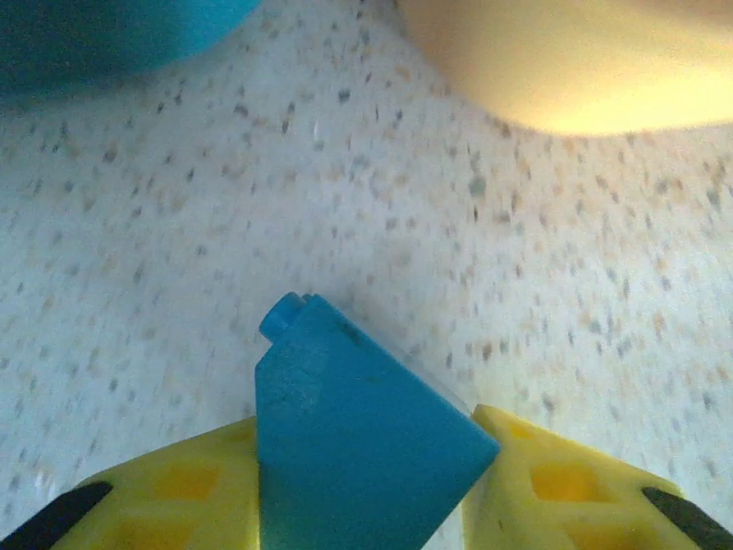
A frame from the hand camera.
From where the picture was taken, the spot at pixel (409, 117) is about eleven centimetres away.
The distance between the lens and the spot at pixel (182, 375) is eleven centimetres.
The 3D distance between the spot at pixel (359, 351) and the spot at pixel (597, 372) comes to seven centimetres.
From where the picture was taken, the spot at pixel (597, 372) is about ten centimetres away.
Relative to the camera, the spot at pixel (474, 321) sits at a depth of eleven centimetres.
